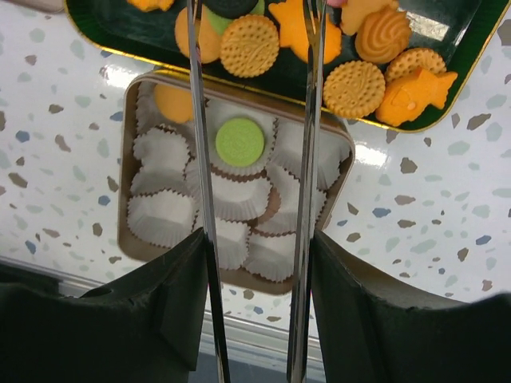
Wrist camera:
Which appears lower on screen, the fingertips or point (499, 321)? Point (499, 321)
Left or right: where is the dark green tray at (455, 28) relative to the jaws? Right
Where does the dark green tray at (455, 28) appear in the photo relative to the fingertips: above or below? Above
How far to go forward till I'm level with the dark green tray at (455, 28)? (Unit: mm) 174 millimetres
